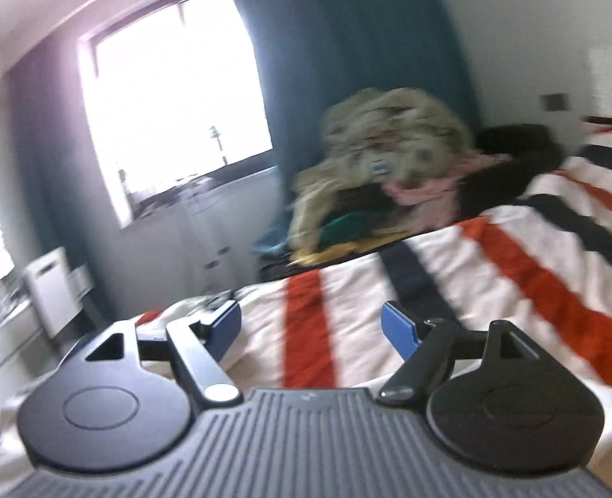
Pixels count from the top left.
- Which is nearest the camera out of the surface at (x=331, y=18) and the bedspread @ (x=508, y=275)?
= bedspread @ (x=508, y=275)
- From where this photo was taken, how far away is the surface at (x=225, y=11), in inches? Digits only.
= 58.5
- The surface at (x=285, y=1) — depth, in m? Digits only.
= 1.353
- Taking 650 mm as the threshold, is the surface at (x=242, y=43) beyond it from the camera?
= Yes.
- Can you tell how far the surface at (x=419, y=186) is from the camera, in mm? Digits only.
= 1237
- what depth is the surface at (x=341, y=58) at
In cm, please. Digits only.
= 150.2
